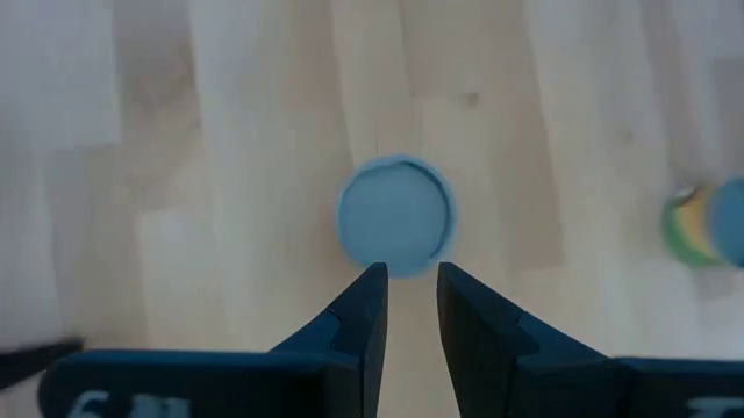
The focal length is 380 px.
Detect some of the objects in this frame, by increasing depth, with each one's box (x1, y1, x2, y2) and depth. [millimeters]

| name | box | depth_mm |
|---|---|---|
| blue round lid | [336, 156, 456, 278] | 201 |
| black object | [0, 338, 84, 391] | 223 |

